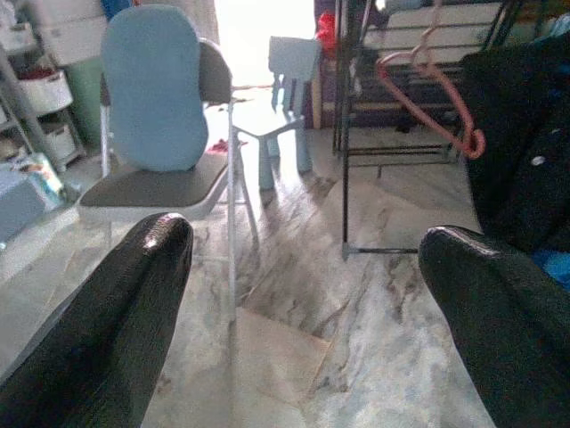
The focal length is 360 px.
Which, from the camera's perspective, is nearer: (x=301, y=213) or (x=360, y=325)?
(x=360, y=325)

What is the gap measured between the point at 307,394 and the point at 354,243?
1.950 feet

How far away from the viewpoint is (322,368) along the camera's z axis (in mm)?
934

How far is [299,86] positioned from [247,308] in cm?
104.1

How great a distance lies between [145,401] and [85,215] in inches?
38.31

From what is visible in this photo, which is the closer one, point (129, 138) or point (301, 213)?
point (129, 138)

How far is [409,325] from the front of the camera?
1017 millimetres

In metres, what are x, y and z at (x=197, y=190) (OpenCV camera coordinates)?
(-0.234, -0.060, 0.935)

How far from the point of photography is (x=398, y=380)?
892 millimetres

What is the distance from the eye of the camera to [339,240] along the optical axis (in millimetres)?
1351

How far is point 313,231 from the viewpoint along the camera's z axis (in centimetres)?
141.0

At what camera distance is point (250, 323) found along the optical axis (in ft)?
3.500

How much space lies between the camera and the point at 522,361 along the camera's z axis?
0.212 ft

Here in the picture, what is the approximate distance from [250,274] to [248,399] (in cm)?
43.2

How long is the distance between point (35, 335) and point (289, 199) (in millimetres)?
1549

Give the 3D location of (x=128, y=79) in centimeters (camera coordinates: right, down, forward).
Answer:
(-43.5, -36.5, 98.5)

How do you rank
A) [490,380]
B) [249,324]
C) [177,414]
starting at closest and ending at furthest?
[490,380] → [177,414] → [249,324]

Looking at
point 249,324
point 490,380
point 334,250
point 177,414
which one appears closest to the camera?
point 490,380

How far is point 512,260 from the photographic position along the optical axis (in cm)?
7.5

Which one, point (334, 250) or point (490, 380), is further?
point (334, 250)

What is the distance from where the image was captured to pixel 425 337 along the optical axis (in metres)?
0.983

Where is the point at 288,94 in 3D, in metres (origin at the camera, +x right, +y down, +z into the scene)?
(-0.001, -0.573, 1.739)

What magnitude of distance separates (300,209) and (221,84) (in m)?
0.664
